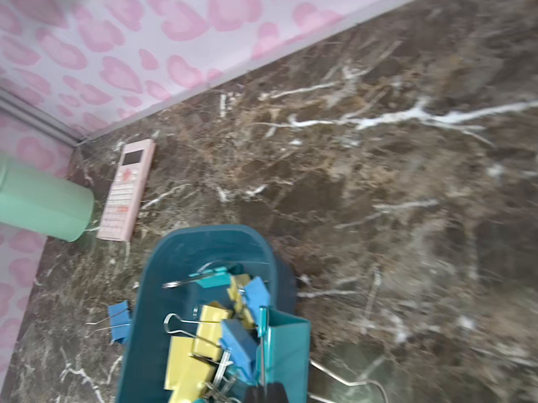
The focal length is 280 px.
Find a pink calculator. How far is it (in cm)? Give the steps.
Location: (125, 196)
Opposite edges: (112, 240), (141, 140)
Size in the image = sqrt((141 - 112)^2 + (240 - 140)^2) = 104 px
Real size: about 16.4 cm
Distance from the camera = focal length * real size / size in the image = 280 * 16.4 / 104 = 44.2 cm
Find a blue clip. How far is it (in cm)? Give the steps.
Location: (116, 311)
Opposite edges: (117, 303), (123, 342)
Size in the image = sqrt((123 - 117)^2 + (342 - 303)^2) = 39 px
Real size: about 5.2 cm
Distance from the camera = focal length * real size / size in the image = 280 * 5.2 / 39 = 37.3 cm
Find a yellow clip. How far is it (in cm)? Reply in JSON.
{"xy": [180, 348], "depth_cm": 30.2}
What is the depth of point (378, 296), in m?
0.228
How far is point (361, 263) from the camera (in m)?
0.242
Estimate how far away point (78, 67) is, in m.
0.493
